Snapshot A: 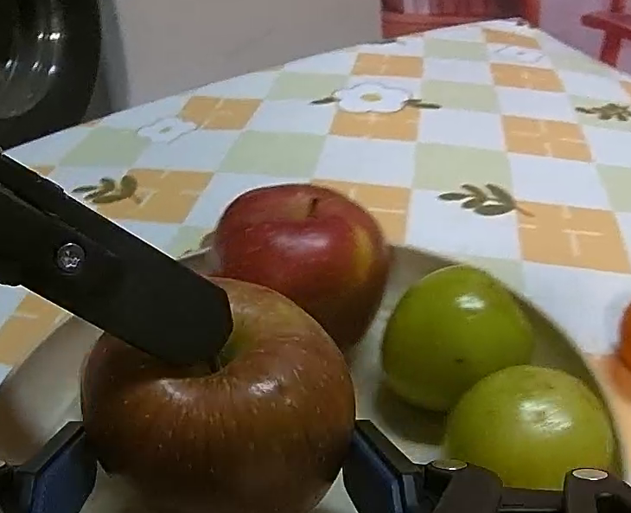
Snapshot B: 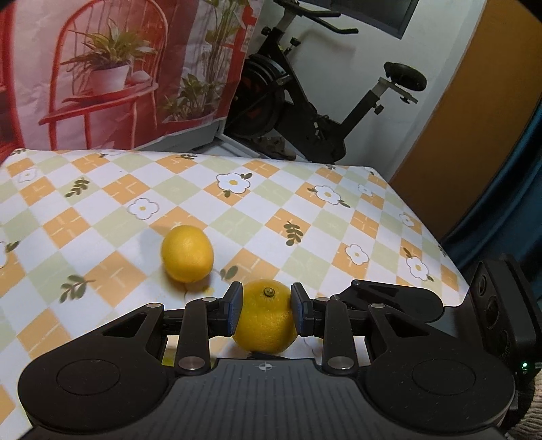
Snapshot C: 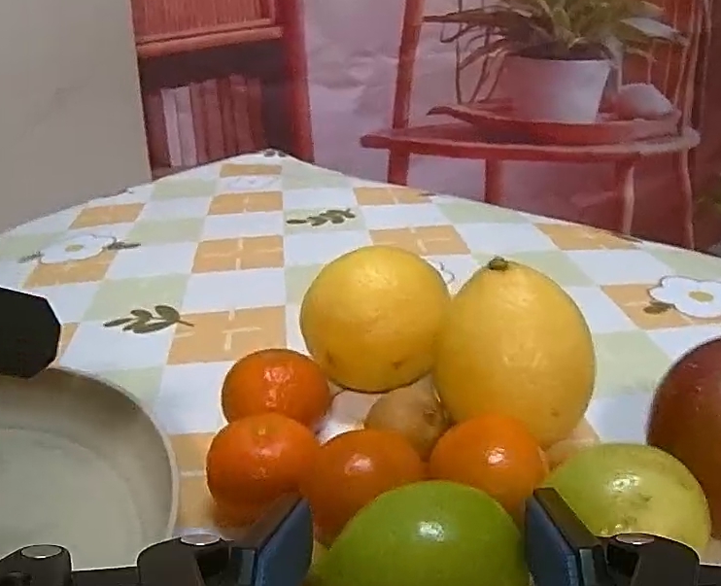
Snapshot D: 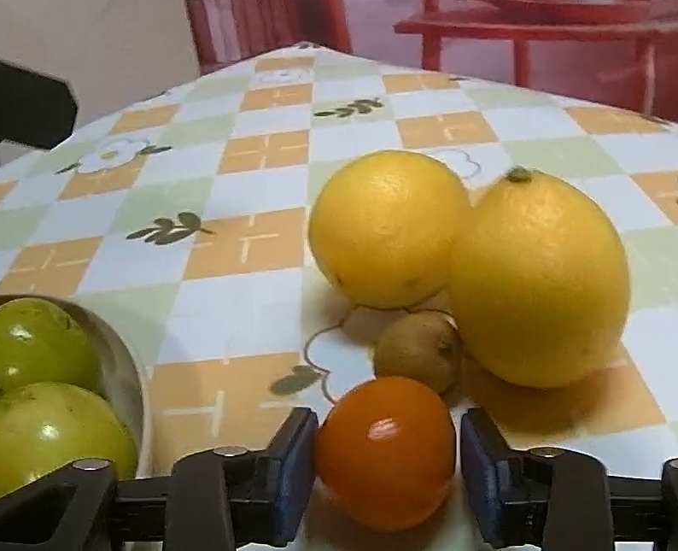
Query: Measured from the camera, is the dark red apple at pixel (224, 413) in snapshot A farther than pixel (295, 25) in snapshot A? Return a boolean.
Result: False
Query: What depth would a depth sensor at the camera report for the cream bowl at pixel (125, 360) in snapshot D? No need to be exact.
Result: 19 centimetres.
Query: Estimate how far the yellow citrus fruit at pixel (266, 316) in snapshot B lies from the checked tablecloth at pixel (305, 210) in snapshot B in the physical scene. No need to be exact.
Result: 28 centimetres.
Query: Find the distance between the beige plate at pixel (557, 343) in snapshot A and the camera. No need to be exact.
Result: 20 centimetres.
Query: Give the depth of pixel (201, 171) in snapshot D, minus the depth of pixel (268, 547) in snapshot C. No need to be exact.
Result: 26 centimetres.
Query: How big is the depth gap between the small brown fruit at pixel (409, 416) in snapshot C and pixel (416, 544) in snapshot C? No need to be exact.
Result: 8 centimetres.
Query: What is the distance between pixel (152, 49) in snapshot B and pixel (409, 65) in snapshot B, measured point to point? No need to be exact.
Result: 119 centimetres.
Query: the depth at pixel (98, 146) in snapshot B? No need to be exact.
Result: 67 centimetres.
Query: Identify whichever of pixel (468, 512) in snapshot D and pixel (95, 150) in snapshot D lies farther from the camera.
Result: Pixel (95, 150) in snapshot D.
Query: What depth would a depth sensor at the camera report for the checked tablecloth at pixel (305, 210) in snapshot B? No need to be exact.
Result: 41 centimetres.
